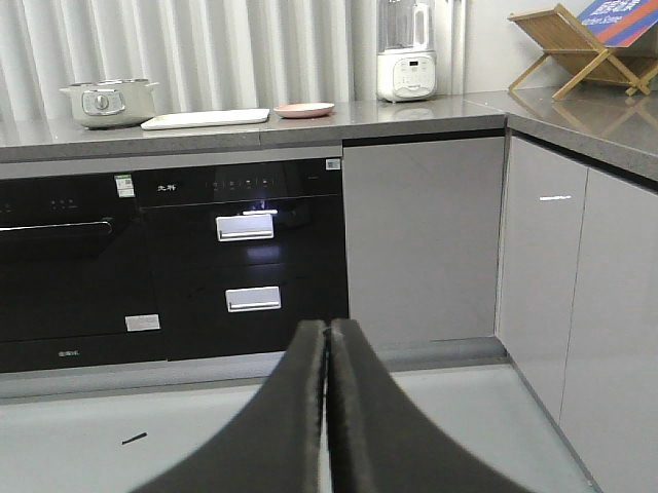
**Question:** What's the range from the camera to the wooden rack at pixel (577, 46)? Tell me briefly.
**Answer:** Estimated at 1.58 m.

**Question:** What's the distance from my viewpoint to the surface at (70, 164)? Tell me briefly.
**Answer:** The surface at (70, 164) sits about 1.40 m away.

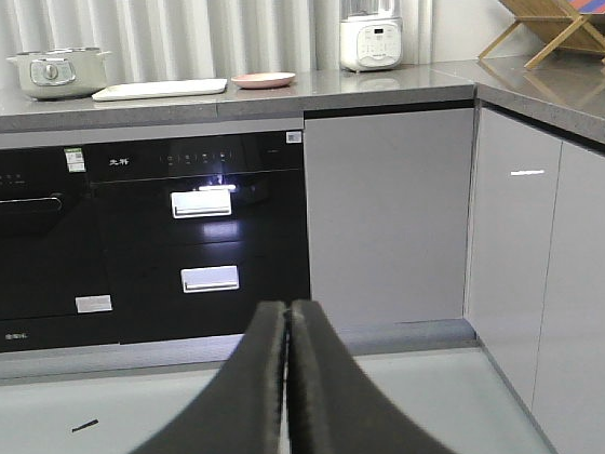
**Question:** What's the range from the camera to the wooden rack at pixel (549, 13)? Tell me briefly.
**Answer:** Estimated at 1.58 m.

**Question:** What's the distance from my viewpoint to the surface at (421, 130)? Tell me briefly.
**Answer:** The surface at (421, 130) sits about 1.43 m away.

